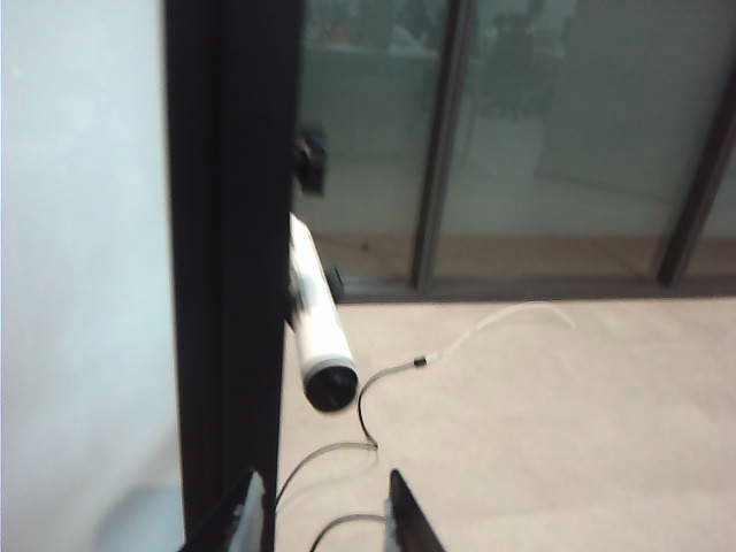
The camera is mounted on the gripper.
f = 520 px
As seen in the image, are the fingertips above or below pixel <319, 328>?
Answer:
The fingertips appear below pixel <319, 328> in the image.
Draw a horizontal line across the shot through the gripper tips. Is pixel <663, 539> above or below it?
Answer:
Pixel <663, 539> appears below the gripper tips in the shot.
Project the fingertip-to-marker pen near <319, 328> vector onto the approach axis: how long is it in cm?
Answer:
About 6.5 cm along the axis.
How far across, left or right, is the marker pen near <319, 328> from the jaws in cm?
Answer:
Approximately 0.9 cm left.
